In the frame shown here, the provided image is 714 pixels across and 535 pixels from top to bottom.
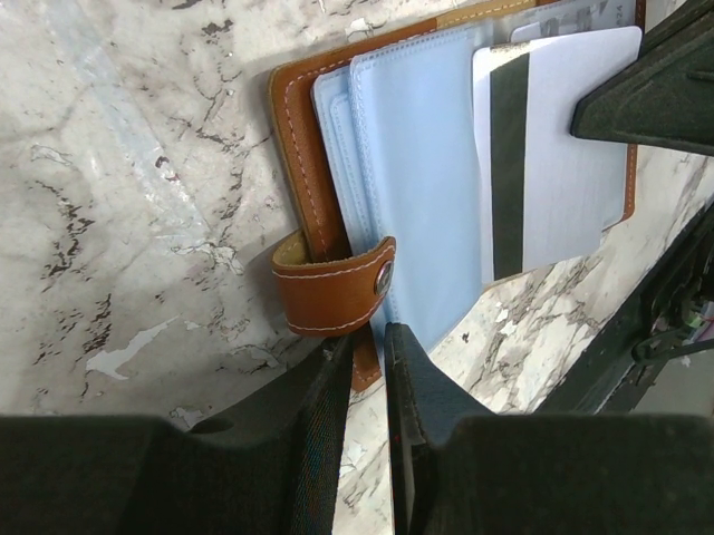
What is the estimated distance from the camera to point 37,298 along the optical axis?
10.0cm

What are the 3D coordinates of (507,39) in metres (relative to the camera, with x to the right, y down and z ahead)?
(0.047, -0.071, 0.148)

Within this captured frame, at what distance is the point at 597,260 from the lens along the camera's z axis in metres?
0.260

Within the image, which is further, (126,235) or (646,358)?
(646,358)

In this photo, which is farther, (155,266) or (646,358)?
(646,358)

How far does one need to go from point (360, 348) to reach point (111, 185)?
81 mm

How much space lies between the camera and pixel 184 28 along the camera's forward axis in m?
0.102

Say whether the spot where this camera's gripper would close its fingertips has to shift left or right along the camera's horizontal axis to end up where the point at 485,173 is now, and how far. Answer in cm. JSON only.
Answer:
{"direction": "right", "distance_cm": 4.0}

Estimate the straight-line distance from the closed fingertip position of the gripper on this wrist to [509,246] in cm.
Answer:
6.9

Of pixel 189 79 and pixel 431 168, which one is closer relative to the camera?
pixel 189 79

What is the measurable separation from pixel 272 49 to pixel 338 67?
0.62 inches

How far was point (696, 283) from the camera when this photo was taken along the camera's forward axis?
35.1cm

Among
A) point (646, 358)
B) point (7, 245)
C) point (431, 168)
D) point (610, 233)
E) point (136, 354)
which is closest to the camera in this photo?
point (7, 245)

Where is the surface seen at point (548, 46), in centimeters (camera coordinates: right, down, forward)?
(5.9, -6.9, 14.6)

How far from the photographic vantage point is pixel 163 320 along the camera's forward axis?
0.384ft

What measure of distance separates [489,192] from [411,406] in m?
0.104

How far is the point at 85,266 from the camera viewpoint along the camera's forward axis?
10.3 cm

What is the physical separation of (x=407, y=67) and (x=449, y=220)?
0.163 feet

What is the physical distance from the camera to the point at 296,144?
4.58 inches

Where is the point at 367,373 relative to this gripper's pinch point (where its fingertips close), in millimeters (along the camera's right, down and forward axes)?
(0, 14, 8)

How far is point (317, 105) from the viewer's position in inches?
4.41

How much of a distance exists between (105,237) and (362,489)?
0.133 m

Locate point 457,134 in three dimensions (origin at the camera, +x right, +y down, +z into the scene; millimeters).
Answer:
(31, -40, 145)

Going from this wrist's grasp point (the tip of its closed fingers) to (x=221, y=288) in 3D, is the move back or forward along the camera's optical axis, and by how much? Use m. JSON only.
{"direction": "back", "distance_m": 0.025}

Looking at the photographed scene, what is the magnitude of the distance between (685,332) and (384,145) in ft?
1.185

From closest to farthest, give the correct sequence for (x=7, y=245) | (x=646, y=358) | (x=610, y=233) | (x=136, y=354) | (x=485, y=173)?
(x=7, y=245)
(x=136, y=354)
(x=485, y=173)
(x=610, y=233)
(x=646, y=358)

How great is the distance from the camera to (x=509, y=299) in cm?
21.2
